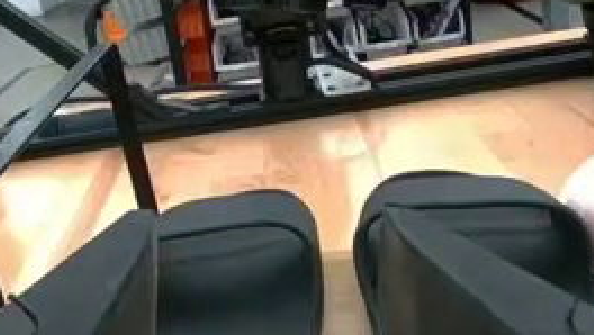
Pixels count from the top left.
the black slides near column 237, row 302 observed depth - 0.334 metres
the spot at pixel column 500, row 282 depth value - 0.084 metres
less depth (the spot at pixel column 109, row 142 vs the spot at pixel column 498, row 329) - the spot at pixel column 498, row 329
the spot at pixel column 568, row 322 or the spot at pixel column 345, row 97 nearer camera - the spot at pixel column 568, row 322
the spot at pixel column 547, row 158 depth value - 0.607 metres
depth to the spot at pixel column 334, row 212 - 0.566 metres
